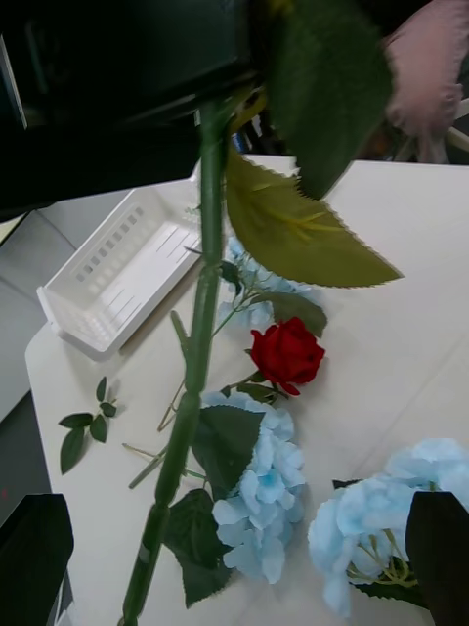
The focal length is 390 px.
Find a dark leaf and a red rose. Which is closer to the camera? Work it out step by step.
Dark leaf: at (72, 446), depth ≈ 61.8 cm
Red rose: at (283, 353), depth ≈ 41.5 cm
Comparison: 41.5 < 61.8
Closer to the camera: red rose
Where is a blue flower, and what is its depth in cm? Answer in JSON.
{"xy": [258, 522], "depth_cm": 32.5}
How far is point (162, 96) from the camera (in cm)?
9.3
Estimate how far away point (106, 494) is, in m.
0.527
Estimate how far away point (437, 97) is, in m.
1.047
